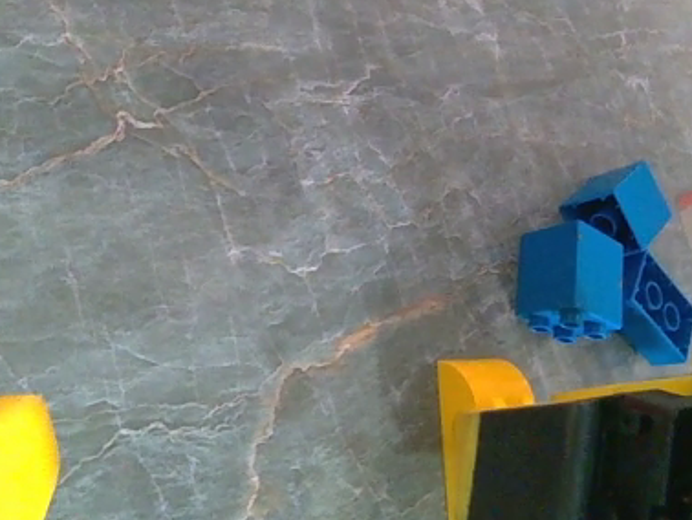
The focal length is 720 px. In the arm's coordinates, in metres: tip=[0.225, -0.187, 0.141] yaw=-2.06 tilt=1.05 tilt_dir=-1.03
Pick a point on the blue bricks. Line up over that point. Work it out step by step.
Blue bricks: pixel (603, 271)
Spot straight below the gripper: (67, 443)
Gap right in the image: about 0.196 m
Gap up in the image: about 0.069 m
Image right, in the arm's axes = (cos(yaw), sin(yaw)) = (cos(-2.06), sin(-2.06)) = (-0.470, -0.883)
Image up, in the arm's axes = (-sin(yaw), cos(yaw)) = (0.883, -0.470)
Move = gap right * image right + gap up * image up = 0.196 * (-0.470, -0.883) + 0.069 * (0.883, -0.470) = (-0.031, -0.205) m
Goal = tip + move = (0.225, -0.187) + (-0.031, -0.205) = (0.194, -0.392) m
Distance to move = sqrt((-0.031)^2 + (-0.205)^2) = 0.207 m
Lined up to begin with (within 0.02 m)? 0.207 >= 0.02, so no
